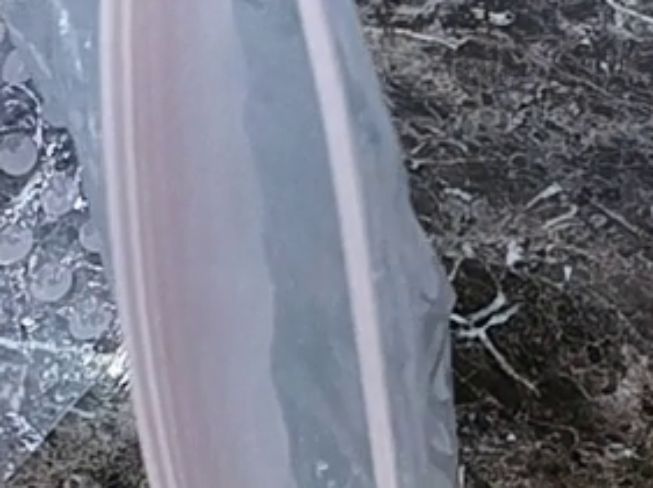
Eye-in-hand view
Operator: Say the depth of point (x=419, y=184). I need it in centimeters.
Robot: 44.7cm
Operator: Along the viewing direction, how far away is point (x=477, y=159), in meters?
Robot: 0.449m
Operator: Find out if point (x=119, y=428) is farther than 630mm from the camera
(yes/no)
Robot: No
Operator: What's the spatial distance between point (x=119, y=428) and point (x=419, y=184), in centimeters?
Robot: 21.3cm
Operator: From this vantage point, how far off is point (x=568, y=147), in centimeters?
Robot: 44.5cm
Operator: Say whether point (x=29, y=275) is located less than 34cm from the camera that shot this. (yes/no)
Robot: No
